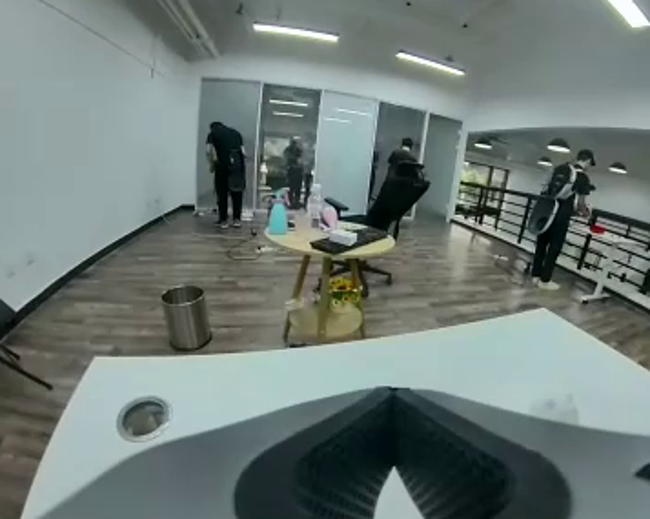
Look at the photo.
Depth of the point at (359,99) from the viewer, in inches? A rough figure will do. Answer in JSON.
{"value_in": 187}
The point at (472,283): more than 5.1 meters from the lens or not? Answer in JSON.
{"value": false}
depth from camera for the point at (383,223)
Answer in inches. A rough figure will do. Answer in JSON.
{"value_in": 79}
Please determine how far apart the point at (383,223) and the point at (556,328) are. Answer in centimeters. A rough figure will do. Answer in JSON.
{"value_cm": 161}
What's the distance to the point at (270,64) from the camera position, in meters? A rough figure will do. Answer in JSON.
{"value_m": 4.36}
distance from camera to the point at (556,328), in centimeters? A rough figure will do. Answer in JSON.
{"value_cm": 45}
